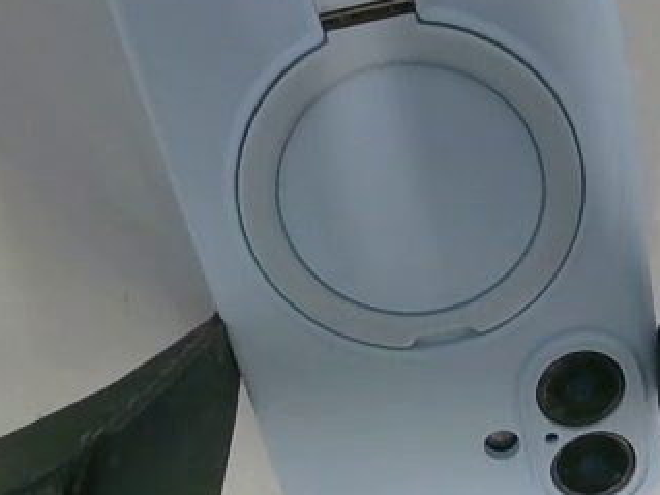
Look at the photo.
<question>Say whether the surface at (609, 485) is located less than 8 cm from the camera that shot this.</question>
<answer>no</answer>
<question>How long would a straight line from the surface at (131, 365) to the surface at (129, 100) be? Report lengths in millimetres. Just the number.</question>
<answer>50</answer>
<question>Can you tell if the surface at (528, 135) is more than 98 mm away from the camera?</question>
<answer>yes</answer>
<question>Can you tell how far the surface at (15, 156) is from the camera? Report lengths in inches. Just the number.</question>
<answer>5.7</answer>
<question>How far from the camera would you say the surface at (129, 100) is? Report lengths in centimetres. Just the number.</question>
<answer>14.0</answer>
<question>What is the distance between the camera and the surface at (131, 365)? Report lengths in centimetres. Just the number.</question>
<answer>15.9</answer>
